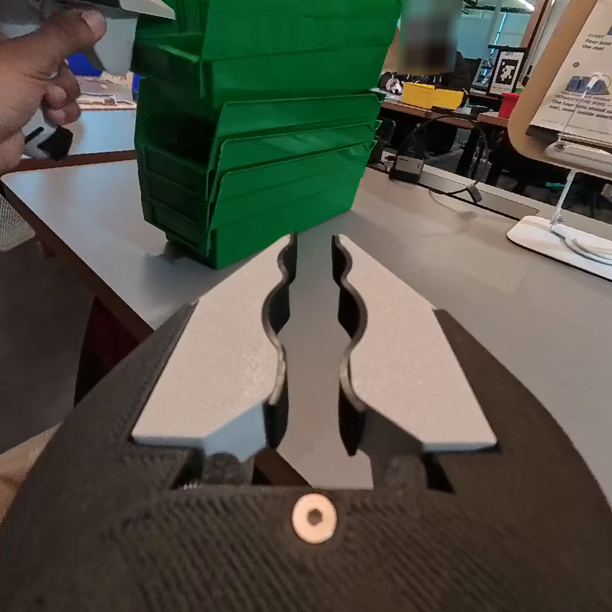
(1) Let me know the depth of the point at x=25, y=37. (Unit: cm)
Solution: 21
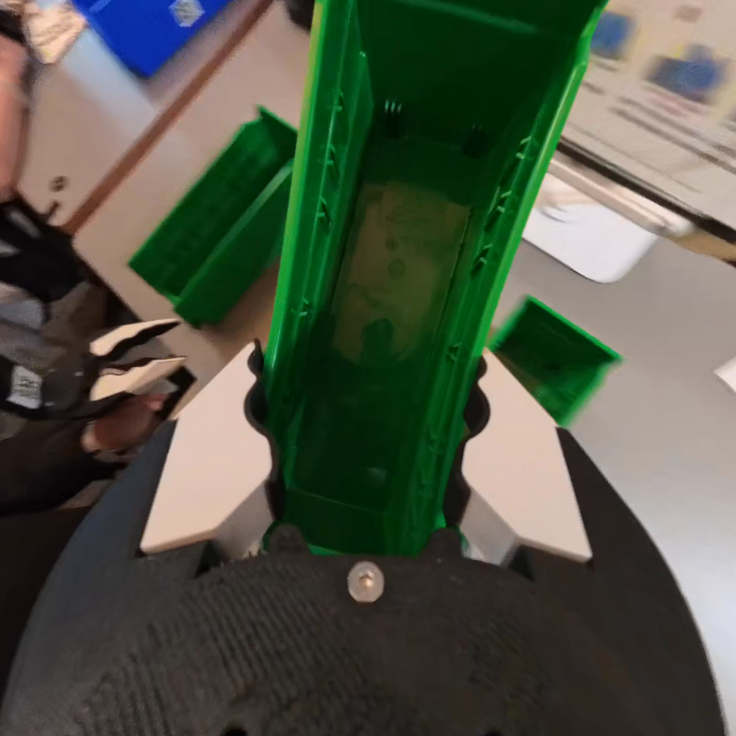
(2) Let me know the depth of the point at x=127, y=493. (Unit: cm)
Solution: 7
